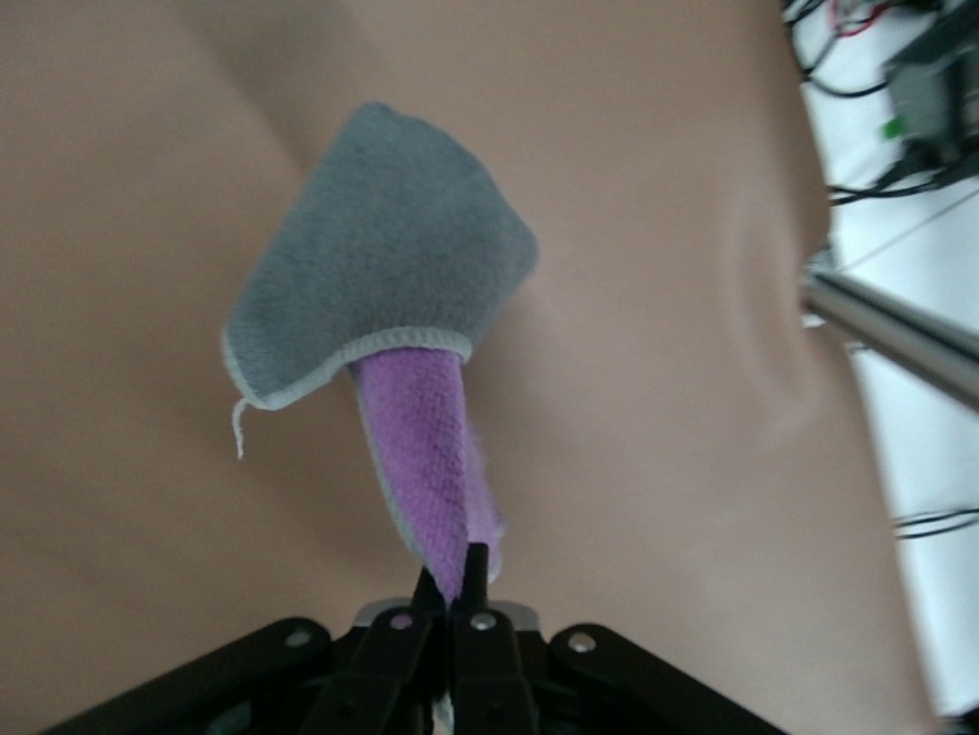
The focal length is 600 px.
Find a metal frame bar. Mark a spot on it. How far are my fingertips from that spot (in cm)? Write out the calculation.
Where the fingertips would meet: pixel (457, 598), depth ≈ 16.4 cm
Metal frame bar: pixel (895, 333), depth ≈ 49.8 cm
Forward = object depth − fingertip depth = 49.8 − 16.4 = 33.4 cm
Right of the fingertips ≈ 35.0 cm
Down from the fingertips ≈ -9.7 cm
Total distance = √(forward² + right² + down²) = √(33.4² + 35.0² + (-9.7)²) = 49.3 cm
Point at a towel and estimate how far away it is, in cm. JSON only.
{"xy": [384, 261], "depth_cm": 14.5}
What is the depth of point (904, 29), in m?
0.507
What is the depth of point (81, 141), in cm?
41.1
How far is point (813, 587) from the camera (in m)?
0.879
